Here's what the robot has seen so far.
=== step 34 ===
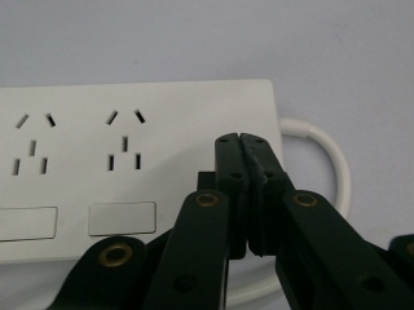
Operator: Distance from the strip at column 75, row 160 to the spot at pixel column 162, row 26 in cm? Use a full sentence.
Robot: From the spot at pixel column 162, row 26 to the strip at column 75, row 160 it is 10.5 centimetres.
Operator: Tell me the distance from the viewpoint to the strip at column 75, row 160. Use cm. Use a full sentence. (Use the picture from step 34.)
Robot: The strip at column 75, row 160 lies at roughly 13.6 centimetres from the camera.
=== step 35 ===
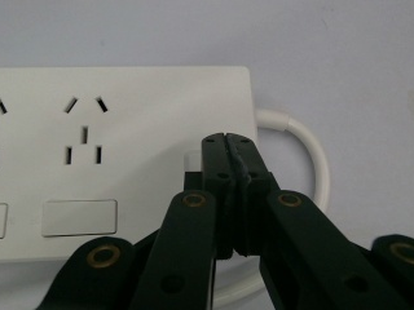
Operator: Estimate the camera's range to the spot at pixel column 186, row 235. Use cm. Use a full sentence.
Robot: Looking through the camera, the spot at pixel column 186, row 235 is about 6.3 centimetres away.
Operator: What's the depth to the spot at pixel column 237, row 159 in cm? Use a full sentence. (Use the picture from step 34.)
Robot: The depth at the spot at pixel column 237, row 159 is 9.0 centimetres.
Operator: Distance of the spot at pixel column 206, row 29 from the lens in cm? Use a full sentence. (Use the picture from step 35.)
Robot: Seen from the camera, the spot at pixel column 206, row 29 lies at a depth of 16.5 centimetres.
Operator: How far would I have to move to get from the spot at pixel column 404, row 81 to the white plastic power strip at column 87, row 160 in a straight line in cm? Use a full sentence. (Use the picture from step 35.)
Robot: The distance from the spot at pixel column 404, row 81 to the white plastic power strip at column 87, row 160 is 18.0 centimetres.
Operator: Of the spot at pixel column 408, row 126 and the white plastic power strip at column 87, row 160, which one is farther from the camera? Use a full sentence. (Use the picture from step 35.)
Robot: Of the pair the white plastic power strip at column 87, row 160 and the spot at pixel column 408, row 126, the one farther out is the spot at pixel column 408, row 126.
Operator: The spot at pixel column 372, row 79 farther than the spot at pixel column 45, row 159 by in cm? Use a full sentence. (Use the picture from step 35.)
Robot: The difference in camera distance, the spot at pixel column 372, row 79 minus the spot at pixel column 45, row 159, is 4.5 centimetres.
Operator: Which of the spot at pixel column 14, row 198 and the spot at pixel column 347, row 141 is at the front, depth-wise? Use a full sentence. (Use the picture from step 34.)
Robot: Comparing the spot at pixel column 14, row 198 with the spot at pixel column 347, row 141, the nearer to the camera is the spot at pixel column 14, row 198.
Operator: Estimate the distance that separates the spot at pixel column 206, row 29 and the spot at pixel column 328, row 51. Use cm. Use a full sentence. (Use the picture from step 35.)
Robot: The segment joining the spot at pixel column 206, row 29 and the spot at pixel column 328, row 51 has a length of 7.4 centimetres.
